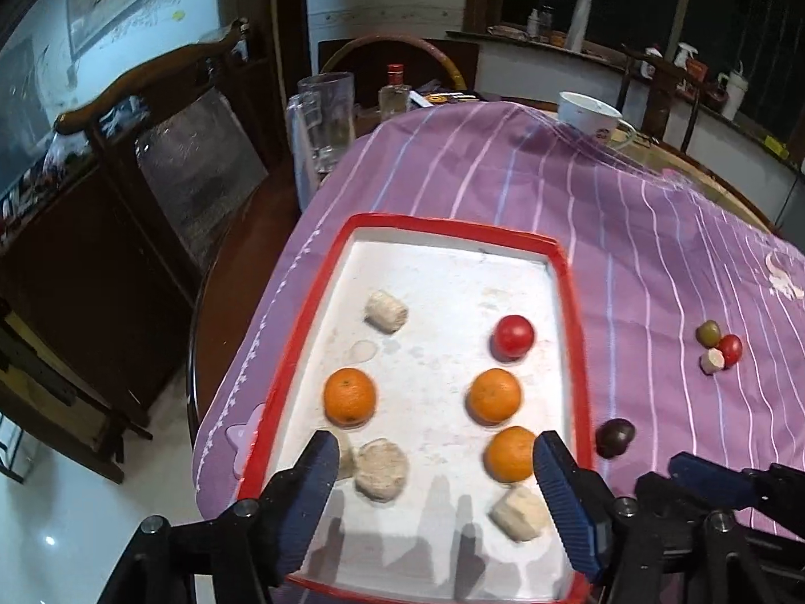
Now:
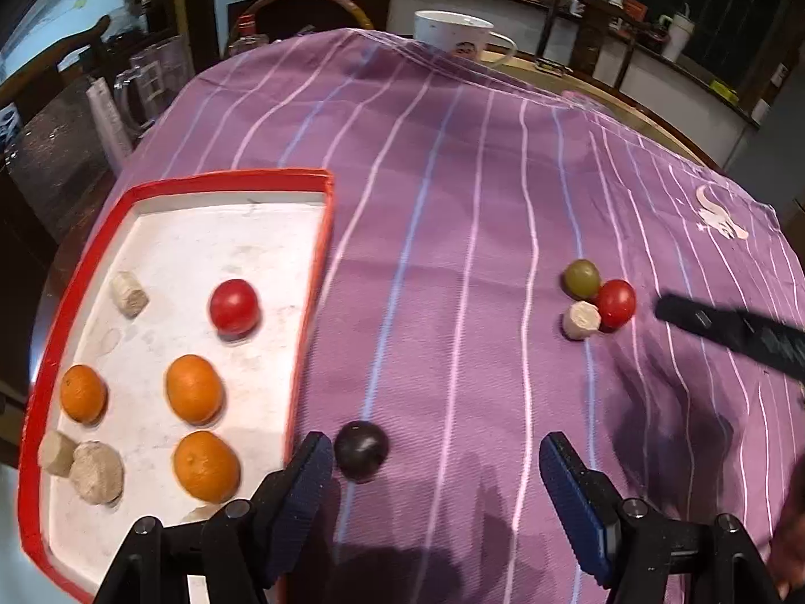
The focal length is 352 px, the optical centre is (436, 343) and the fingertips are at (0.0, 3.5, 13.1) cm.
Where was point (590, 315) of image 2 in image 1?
[719, 357]
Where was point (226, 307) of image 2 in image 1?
[515, 336]
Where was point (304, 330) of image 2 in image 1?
[573, 359]
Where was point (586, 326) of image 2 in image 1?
[718, 364]
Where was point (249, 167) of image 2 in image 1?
[479, 221]
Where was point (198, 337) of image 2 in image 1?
[474, 357]
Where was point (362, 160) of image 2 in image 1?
[562, 231]
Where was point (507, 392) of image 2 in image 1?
[679, 405]
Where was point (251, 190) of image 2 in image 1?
[486, 242]
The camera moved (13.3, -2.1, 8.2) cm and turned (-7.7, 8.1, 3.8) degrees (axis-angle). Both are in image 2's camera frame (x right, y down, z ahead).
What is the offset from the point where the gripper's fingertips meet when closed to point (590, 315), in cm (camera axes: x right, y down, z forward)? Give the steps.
In image 1: (719, 357)
Lens distortion: too large to triangulate
Depth by eye ≈ 20.8 cm
Right of the camera ≈ 9.8 cm
Down from the camera ≈ -1.8 cm
From the fingertips = (right, down, depth) - fingertips = (9.8, -1.8, 20.8) - (0.0, 3.5, 13.1) = (9.8, -5.3, 7.7) cm
Is that point where the fingertips would close? no
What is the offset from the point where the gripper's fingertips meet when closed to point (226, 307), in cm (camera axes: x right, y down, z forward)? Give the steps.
In image 1: (515, 336)
Lens distortion: too large to triangulate
Depth by eye ≈ 16.1 cm
Right of the camera ≈ -11.1 cm
Down from the camera ≈ -1.9 cm
From the fingertips = (right, down, depth) - fingertips = (-11.1, -1.9, 16.1) - (0.0, 3.5, 13.1) = (-11.1, -5.4, 3.0) cm
Is that point where the fingertips would close? no
